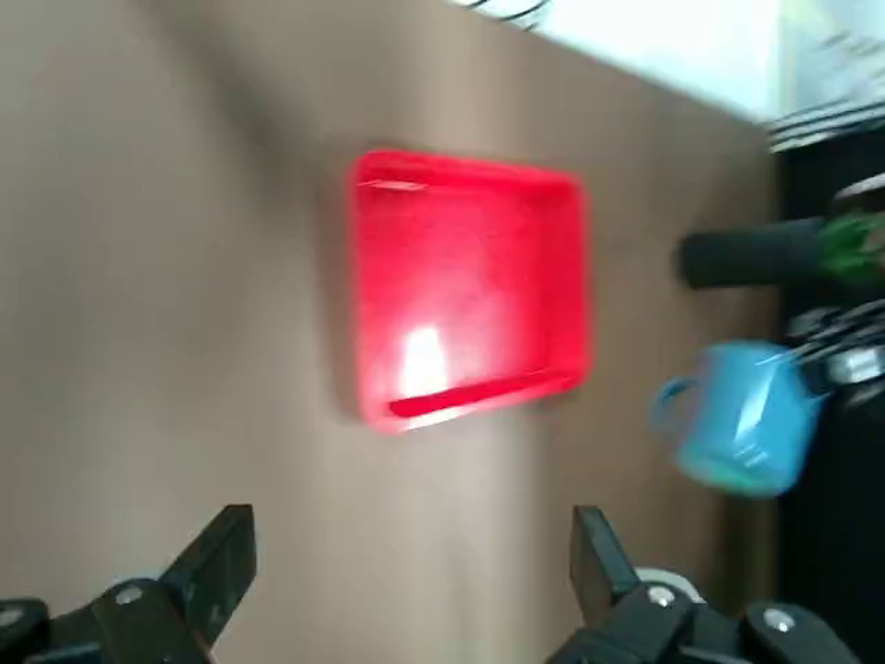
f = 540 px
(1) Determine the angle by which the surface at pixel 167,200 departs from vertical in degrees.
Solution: 90 deg
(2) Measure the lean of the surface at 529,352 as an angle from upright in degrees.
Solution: 88 deg
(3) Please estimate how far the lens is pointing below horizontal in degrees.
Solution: 50 deg
